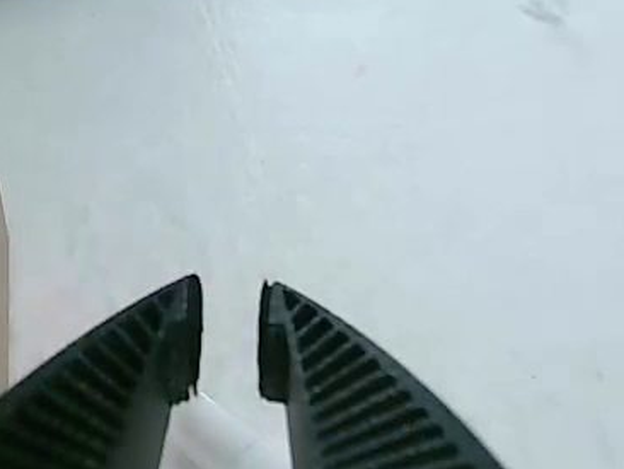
How far is the spot at (316, 256) from where the picture was taken (mm)?
Answer:
306
Which one is deeper in the image, the spot at (394, 58) or the spot at (618, 205)?
Answer:
spot at (394, 58)
Calculate the distance from the spot at (391, 432) to the spot at (394, 58). (in mm)
Answer:
343
Give me the depth of the spot at (205, 96). (in mm)
Answer:
378
Where along the depth axis is the spot at (391, 432), counting from the camera (mm)?
Answer:
98
Of the spot at (432, 130) and the spot at (167, 265), which lies nearer to the camera?
Answer:
spot at (167, 265)
